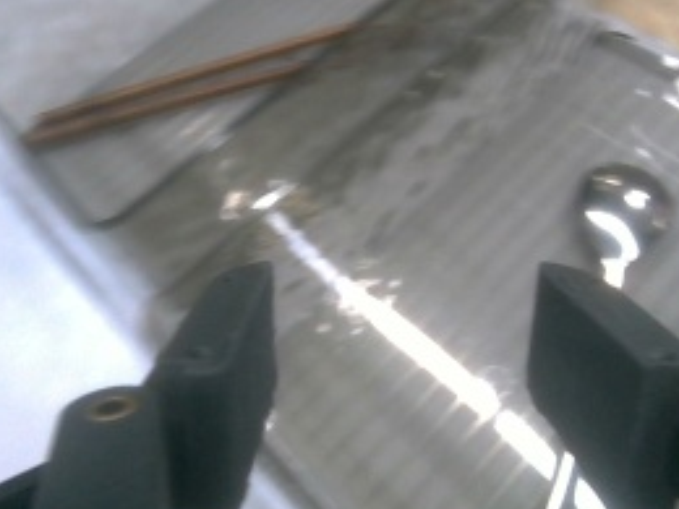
Along the viewing direction, how far away is the surface at (468, 231)? I need it in inches. Round it.
Answer:
Roughly 10 in.
Along the viewing direction, how far away is the surface at (317, 24)? I need it in inches. Round it.
Answer:
Roughly 12 in.
Along the viewing direction, how far away is the surface at (155, 194)? I need it in inches. Round it.
Answer:
Roughly 7 in.
Along the viewing direction, how far away is the surface at (45, 43)? I need it in inches. Round it.
Answer:
Roughly 11 in.
Along the viewing direction, how far away is the surface at (30, 280)? I need it in inches. Round it.
Answer:
Roughly 10 in.
